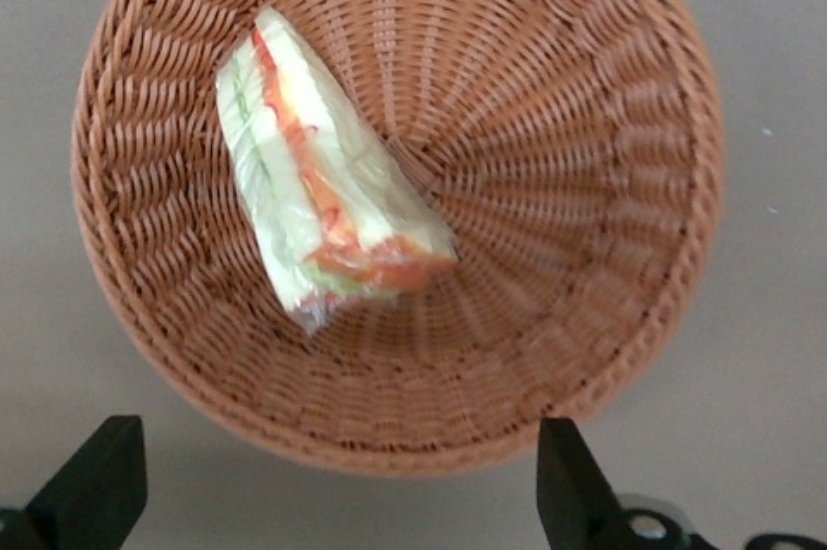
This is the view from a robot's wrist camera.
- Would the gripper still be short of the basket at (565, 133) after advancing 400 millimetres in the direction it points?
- No.
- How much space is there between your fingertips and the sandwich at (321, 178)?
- About 4.3 inches.
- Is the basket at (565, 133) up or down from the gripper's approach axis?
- Up.
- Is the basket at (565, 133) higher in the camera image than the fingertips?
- Yes.
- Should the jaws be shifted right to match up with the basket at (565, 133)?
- Yes.
